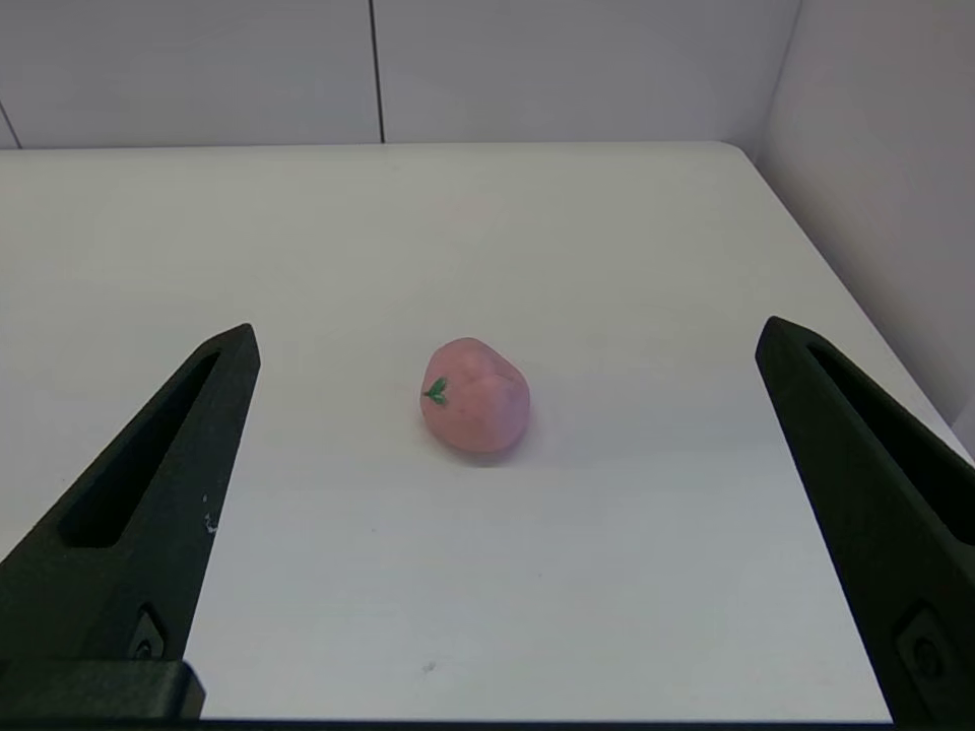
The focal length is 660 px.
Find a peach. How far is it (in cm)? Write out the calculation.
Location: (475, 396)
Edge pixels: (424, 376), (528, 422)
Size in pixels = sqrt((528 - 424)^2 + (422 - 376)^2) = 114 px
Real size: about 5.6 cm
Distance from the camera = focal length * real size / size in pixels = 660 * 5.6 / 114 = 32.4 cm
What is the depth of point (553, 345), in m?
0.407
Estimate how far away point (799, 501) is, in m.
0.309
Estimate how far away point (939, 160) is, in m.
0.409
